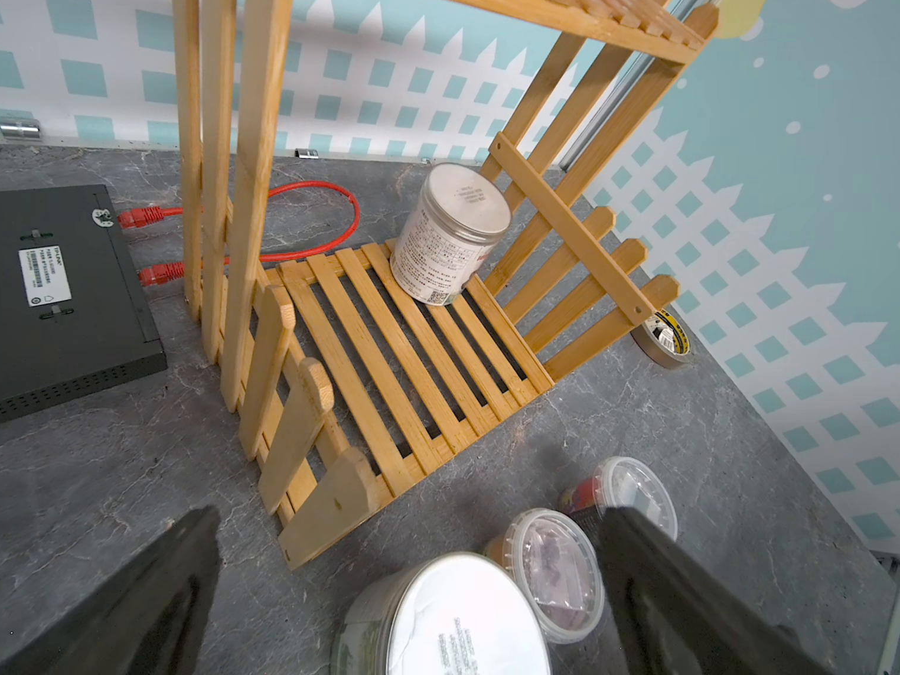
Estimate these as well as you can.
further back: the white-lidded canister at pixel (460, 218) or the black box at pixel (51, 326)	the white-lidded canister
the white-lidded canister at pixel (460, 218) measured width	8cm
